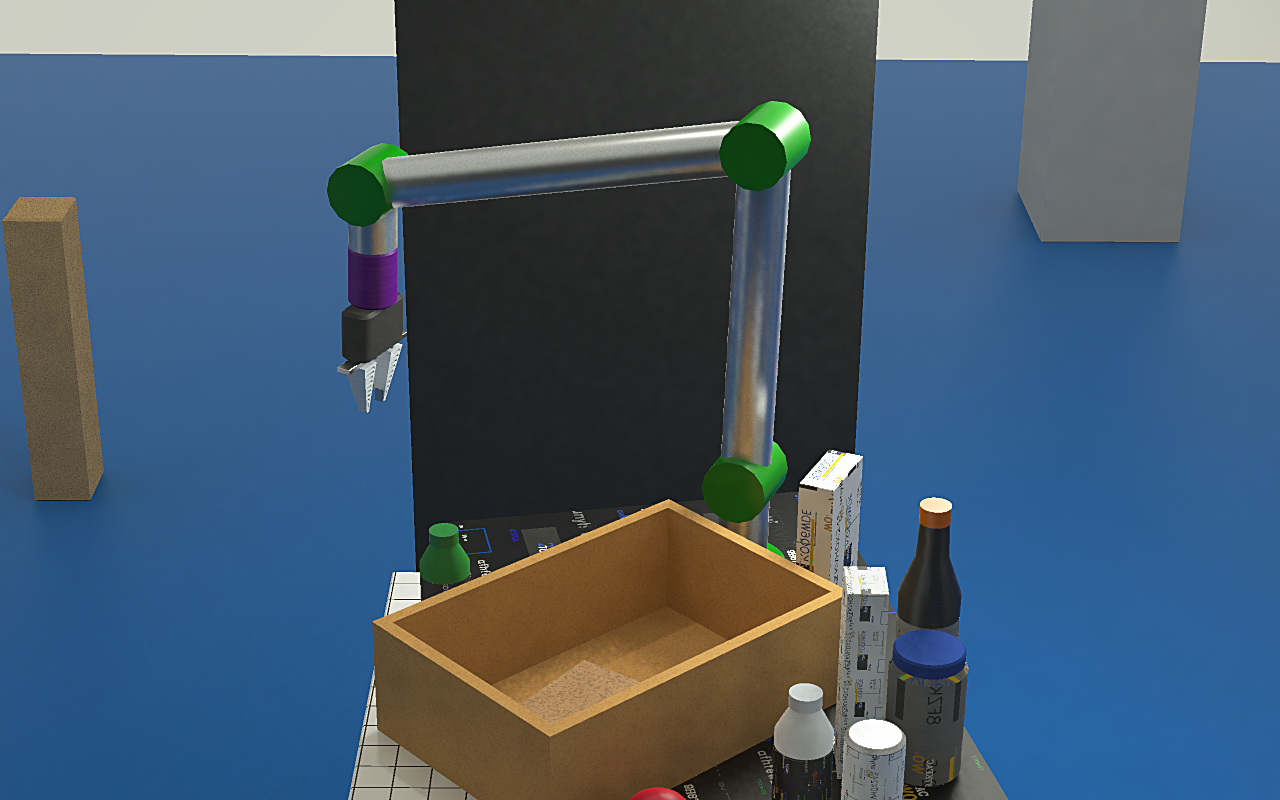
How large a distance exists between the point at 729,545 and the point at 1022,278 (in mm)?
2970

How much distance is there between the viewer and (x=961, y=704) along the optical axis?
2.08m

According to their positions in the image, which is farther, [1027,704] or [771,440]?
[1027,704]

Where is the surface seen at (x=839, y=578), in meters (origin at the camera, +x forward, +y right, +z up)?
(2.328, 0.205, -0.183)

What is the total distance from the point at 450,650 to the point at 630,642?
21.8 centimetres

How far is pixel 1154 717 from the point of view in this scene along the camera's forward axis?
348.5cm

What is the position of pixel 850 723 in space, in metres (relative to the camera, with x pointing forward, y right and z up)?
(2.090, 0.194, -0.298)

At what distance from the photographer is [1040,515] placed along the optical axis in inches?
160.88

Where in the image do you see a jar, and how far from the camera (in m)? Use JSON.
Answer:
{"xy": [928, 704], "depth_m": 2.060}

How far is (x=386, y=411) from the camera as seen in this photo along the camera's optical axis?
4.46 metres

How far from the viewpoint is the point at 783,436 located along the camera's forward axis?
2.78m

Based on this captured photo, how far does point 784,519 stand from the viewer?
2.59 meters

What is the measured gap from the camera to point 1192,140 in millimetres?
6035

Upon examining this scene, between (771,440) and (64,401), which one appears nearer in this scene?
(771,440)

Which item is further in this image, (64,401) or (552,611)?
(64,401)

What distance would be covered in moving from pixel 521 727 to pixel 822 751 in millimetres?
267

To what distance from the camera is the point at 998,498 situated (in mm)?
4145

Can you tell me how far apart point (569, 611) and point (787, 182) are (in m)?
0.48
